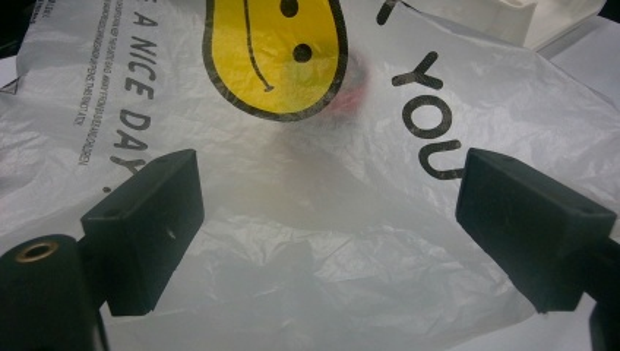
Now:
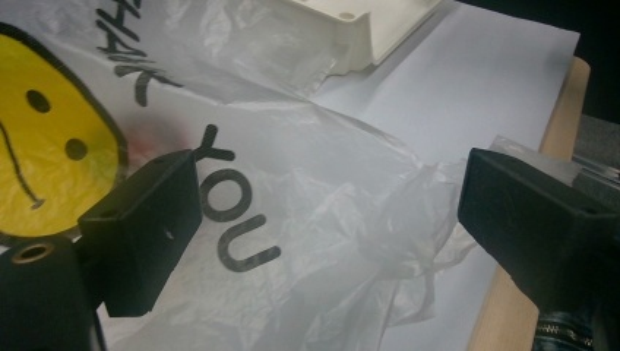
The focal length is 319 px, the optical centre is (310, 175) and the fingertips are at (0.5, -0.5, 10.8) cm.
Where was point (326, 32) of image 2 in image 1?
[487, 16]
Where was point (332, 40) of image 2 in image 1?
[490, 24]
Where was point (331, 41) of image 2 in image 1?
[488, 25]
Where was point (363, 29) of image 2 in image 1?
[525, 17]
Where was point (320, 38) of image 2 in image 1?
[479, 20]
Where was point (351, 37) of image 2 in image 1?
[510, 23]
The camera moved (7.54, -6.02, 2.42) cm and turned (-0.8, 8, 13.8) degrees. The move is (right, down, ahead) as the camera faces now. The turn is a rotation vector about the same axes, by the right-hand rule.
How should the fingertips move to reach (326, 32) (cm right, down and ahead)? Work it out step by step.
Same point in image 1: (487, 16)
Lens distortion: small
With the camera's turn undone = (487, 16) rotated by (0.8, -8, -13.8) degrees = (394, -11)
Parallax in x = 394 - 326 = 68 px
Pixels from centre = 394 - 310 = 84 px
Depth = (focal length * move right - pixels from centre * move ahead) / parallax = (319 * 7.54 - 84 * 2.42) / 68 = (2405.26 - 203.28) / 68 = 2201.98 / 68 = 32.4 cm
Right of the camera = (x - centre x) * depth / focal length = (326 - 310) * 32.4 / 319 = 1.6 cm
Down from the camera = (y - centre y) * depth / focal length = (32 - 175) * 32.4 / 319 = -14.5 cm
Offset = (right, down, depth) - fingertips = (1.6, -14.5, 32.4) - (0.5, -0.5, 10.8) = (1.1, -14.0, 21.6) cm
If I closed now, would that point be between the fingertips? no
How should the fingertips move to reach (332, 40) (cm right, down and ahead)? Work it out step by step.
Same point in image 1: (490, 24)
Lens distortion: small
With the camera's turn undone = (490, 24) rotated by (0.8, -8, -13.8) degrees = (398, -4)
Parallax in x = 398 - 332 = 66 px
Pixels from centre = 398 - 310 = 88 px
Depth = (focal length * move right - pixels from centre * move ahead) / parallax = (319 * 7.54 - 88 * 2.42) / 66 = (2405.26 - 212.96) / 66 = 2192.3 / 66 = 33.2 cm
Right of the camera: about 2.4 cm
Down from the camera: about -14.3 cm
Offset = (right, down, depth) - fingertips = (2.4, -14.3, 33.2) - (0.5, -0.5, 10.8) = (1.9, -13.8, 22.4) cm
If I closed now, would that point be between the fingertips? no
